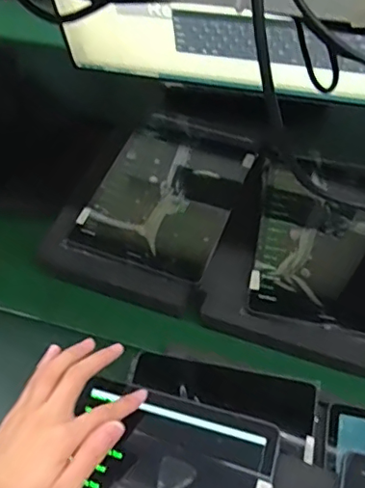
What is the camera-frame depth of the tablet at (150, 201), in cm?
65.9
